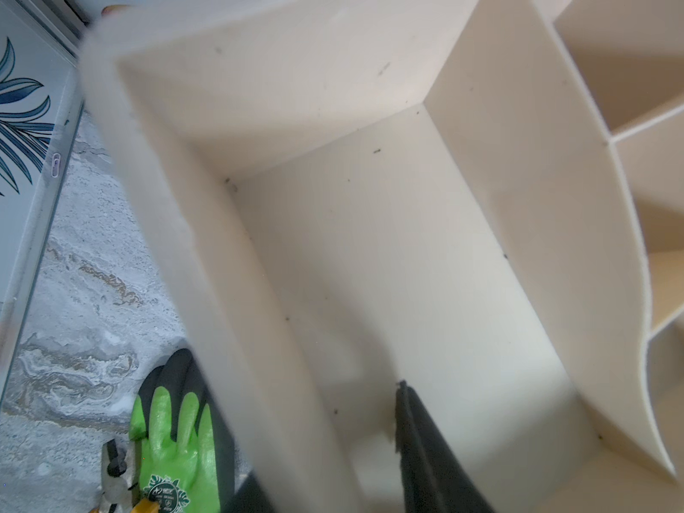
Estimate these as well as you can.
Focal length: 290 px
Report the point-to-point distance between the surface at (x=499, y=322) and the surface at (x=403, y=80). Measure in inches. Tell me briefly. Estimated: 3.8 in.
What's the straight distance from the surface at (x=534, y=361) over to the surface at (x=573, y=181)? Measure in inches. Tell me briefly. Just about 2.9 in.
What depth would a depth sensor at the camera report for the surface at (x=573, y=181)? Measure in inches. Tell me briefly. The camera is 3.0 in from the surface at (x=573, y=181).
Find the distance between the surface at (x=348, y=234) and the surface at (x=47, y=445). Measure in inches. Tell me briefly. 14.5 in or so.
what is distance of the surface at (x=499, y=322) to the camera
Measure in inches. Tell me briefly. Around 4.6 in.
